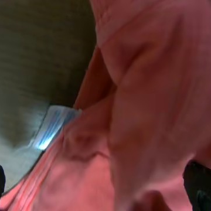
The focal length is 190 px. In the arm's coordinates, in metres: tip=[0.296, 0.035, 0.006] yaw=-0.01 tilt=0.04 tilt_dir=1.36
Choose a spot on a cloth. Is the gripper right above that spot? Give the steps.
Cloth: pixel (93, 190)
Spot straight below the gripper: (92, 162)
Gap right in the image ≈ 0.001 m
Gap up in the image ≈ -0.021 m
Image right, in the arm's axes = (cos(yaw), sin(yaw)) = (cos(-0.01), sin(-0.01)) = (1.000, -0.010)
Image up, in the arm's axes = (-sin(yaw), cos(yaw)) = (0.010, 1.000)
Move = gap right × image right + gap up × image up = 0.001 × (1.000, -0.010) + (-0.021) × (0.010, 1.000) = (0.001, -0.021) m
New position = tip + move = (0.296, 0.035) + (0.001, -0.021) = (0.297, 0.014) m
Length of the move = √(0.001² + (-0.021)²) = 0.021 m
Lined up (within 0.02 m)? 0.021 ≥ 0.02, so no
